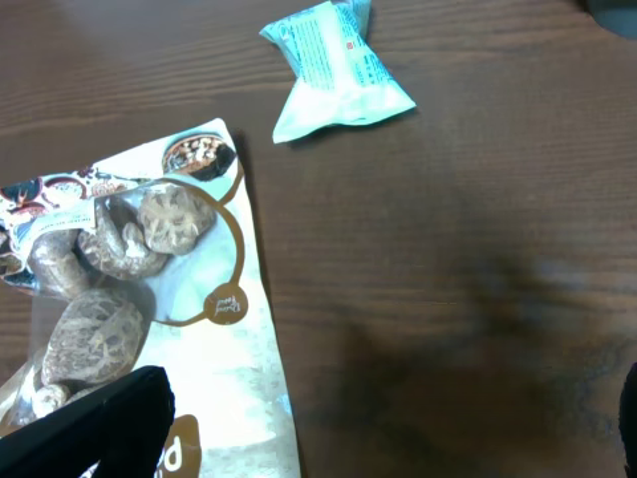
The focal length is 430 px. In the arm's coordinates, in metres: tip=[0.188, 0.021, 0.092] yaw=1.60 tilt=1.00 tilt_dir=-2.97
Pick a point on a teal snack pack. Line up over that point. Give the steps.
Teal snack pack: pixel (349, 93)
Spot straight below the gripper: (424, 439)
Error right in the image ≈ -0.033 m
Error up in the image ≈ 0.185 m
Image right, in the arm's axes = (cos(yaw), sin(yaw)) = (cos(1.60), sin(1.60)) = (-0.029, 1.000)
Image up, in the arm's axes = (-sin(yaw), cos(yaw)) = (-1.000, -0.029)
Move = error right × image right + error up × image up = -0.033 × (-0.029, 1.000) + 0.185 × (-1.000, -0.029) = (-0.184, -0.038) m
Goal = tip + move = (0.188, 0.021) + (-0.184, -0.038) = (0.004, -0.017) m
Length of the move = √((-0.184)² + (-0.038)²) = 0.188 m
Lined up already (within 0.02 m)? 0.188 ≥ 0.02, so no
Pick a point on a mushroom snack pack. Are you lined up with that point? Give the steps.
Mushroom snack pack: pixel (120, 238)
Spot straight below the gripper: (424, 439)
Error right in the image ≈ -0.153 m
Error up in the image ≈ 0.095 m
Image right, in the arm's axes = (cos(yaw), sin(yaw)) = (cos(1.60), sin(1.60)) = (-0.029, 1.000)
Image up, in the arm's axes = (-sin(yaw), cos(yaw)) = (-1.000, -0.029)
Move = error right × image right + error up × image up = -0.153 × (-0.029, 1.000) + 0.095 × (-1.000, -0.029) = (-0.091, -0.156) m
Goal = tip + move = (0.188, 0.021) + (-0.091, -0.156) = (0.097, -0.135) m
Length of the move = √((-0.091)² + (-0.156)²) = 0.181 m
Lined up (within 0.02 m)? 0.181 ≥ 0.02, so no
